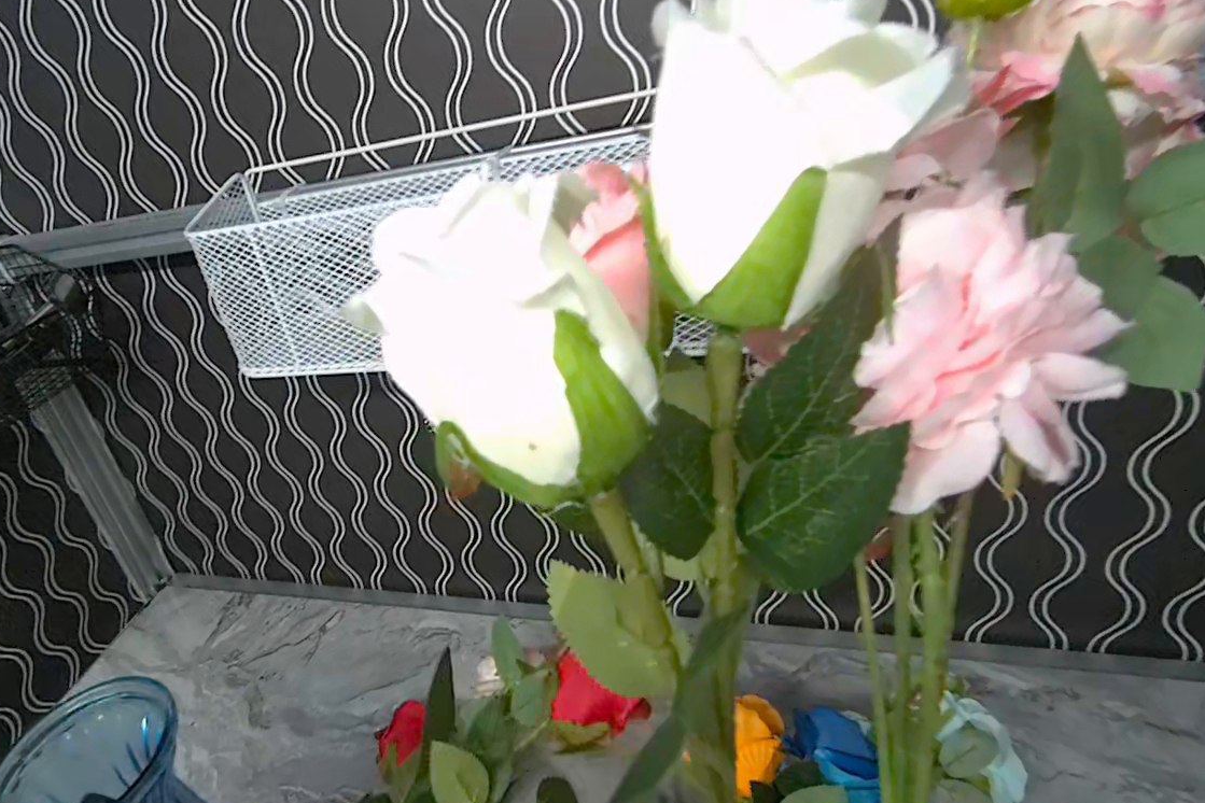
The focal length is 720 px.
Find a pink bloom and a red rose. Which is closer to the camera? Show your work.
Pink bloom: at (977, 361), depth ≈ 14.2 cm
Red rose: at (574, 706), depth ≈ 54.8 cm
Comparison: 14.2 < 54.8
Closer: pink bloom
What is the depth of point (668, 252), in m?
0.14
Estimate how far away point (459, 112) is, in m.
0.54
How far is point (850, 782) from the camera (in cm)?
41.0
